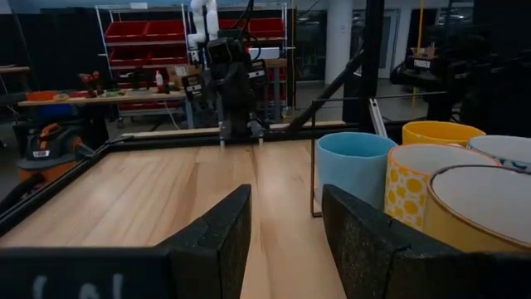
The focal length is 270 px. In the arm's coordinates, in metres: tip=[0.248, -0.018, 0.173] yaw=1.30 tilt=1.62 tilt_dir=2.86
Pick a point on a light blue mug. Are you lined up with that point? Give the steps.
Light blue mug: pixel (351, 161)
Spot straight below the gripper: below the image
Offset right in the image ≈ 0.073 m
Offset up in the image ≈ 0.155 m
Image right, in the arm's axes = (cos(yaw), sin(yaw)) = (cos(1.30), sin(1.30)) = (0.267, 0.964)
Image up, in the arm's axes = (-sin(yaw), cos(yaw)) = (-0.964, 0.267)
Move = offset right × image right + offset up × image up = 0.073 × (0.267, 0.964) + 0.155 × (-0.964, 0.267) = (-0.130, 0.112) m
Target = tip + move = (0.248, -0.018) + (-0.130, 0.112) = (0.118, 0.094) m
Length of the move = √((-0.130)² + 0.112²) = 0.172 m
Lined up (within 0.02 m)? 0.172 ≥ 0.02, so no
